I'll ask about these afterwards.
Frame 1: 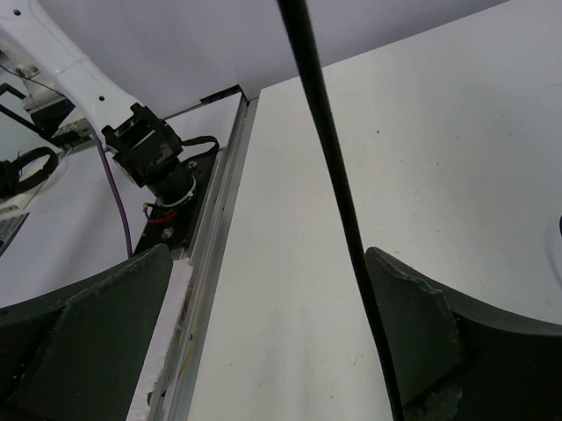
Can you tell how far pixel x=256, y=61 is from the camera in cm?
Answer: 69.3
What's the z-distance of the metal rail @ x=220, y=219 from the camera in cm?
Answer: 48.6
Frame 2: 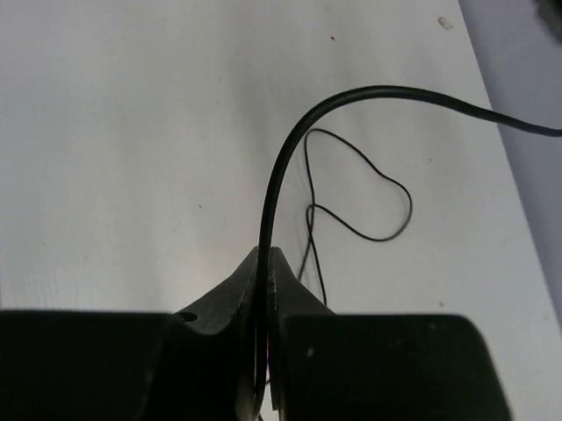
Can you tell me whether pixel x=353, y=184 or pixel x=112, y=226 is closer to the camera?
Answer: pixel x=112, y=226
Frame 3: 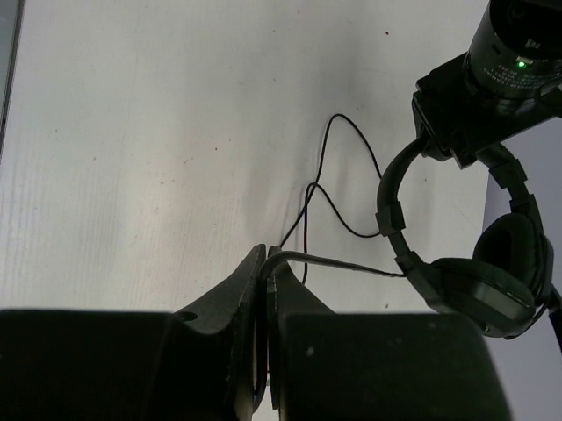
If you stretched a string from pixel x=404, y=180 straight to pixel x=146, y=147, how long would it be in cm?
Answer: 37.1
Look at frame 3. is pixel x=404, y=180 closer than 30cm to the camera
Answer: no
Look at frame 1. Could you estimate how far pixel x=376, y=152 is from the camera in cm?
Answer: 44.0
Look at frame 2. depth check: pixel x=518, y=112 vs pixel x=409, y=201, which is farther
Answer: pixel x=518, y=112
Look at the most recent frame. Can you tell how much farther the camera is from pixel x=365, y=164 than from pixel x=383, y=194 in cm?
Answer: 17.2
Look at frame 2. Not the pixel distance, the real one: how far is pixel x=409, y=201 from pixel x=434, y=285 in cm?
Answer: 11.8
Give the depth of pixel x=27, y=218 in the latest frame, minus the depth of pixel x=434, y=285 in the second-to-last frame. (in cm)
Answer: -16.2
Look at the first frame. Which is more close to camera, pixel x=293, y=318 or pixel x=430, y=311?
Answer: pixel x=430, y=311
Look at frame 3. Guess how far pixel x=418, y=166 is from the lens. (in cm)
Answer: 53.6
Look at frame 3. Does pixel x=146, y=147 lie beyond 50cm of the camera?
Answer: no
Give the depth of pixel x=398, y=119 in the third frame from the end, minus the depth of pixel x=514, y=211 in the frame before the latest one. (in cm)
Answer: -7.8
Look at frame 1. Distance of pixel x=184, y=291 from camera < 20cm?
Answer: no
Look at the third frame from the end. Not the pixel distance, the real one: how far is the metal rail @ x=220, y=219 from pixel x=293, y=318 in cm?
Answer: 20.5
